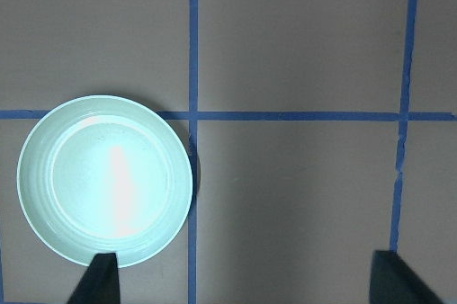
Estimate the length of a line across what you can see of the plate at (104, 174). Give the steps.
Actual span ≈ 19.8 cm
Opposite edges: (17, 176), (192, 185)
Apparent span = sqrt((192 - 17)^2 + (185 - 176)^2) = 175 px
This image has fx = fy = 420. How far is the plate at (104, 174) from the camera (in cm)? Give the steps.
Depth = focal length * actual span / apparent span = 420 * 19.8 / 175 = 47.5 cm
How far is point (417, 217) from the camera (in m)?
0.494
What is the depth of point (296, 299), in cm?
51.3
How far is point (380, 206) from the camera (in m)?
0.493
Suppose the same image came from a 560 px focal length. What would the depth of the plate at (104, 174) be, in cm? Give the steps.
Depth = focal length * actual span / apparent span = 560 * 19.8 / 175 = 63.4 cm
